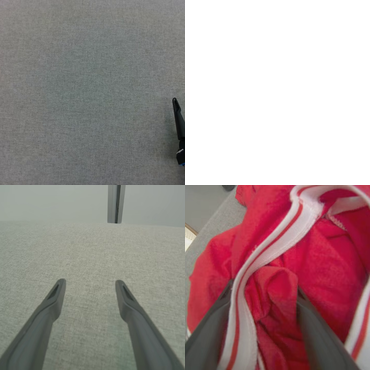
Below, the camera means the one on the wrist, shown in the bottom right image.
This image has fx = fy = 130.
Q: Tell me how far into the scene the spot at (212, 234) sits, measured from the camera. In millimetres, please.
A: 160 millimetres
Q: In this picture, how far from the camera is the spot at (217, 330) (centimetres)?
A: 6.9 centimetres
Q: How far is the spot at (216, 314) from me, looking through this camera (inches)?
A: 2.8 inches
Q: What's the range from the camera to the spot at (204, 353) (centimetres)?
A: 5.8 centimetres
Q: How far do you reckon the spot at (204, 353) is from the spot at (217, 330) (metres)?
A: 0.013 metres
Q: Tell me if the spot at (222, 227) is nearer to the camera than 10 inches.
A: yep
